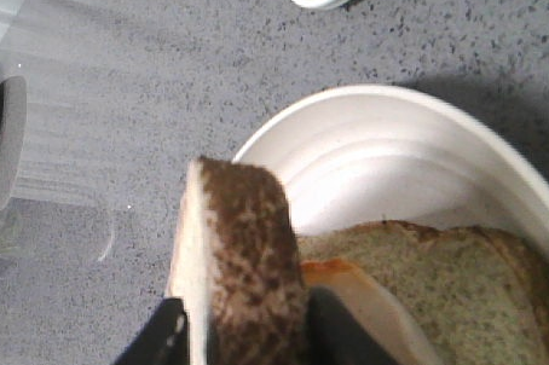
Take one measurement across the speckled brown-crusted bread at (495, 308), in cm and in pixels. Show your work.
Physical size ≈ 3.3 cm
Edge pixels: (444, 362), (542, 261)
Size in pixels = √((542 − 444)² + (362 − 261)²) = 141 px
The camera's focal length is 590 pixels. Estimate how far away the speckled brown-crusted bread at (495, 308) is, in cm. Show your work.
Distance = focal length × physical size / size in pixels = 590 × 3.3 / 141 = 13.8 cm
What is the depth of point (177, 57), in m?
0.364
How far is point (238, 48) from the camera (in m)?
0.301
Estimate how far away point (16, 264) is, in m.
0.633
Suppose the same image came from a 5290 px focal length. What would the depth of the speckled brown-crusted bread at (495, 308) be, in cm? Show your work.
Distance = focal length × physical size / size in pixels = 5290 × 3.3 / 141 = 123.8 cm
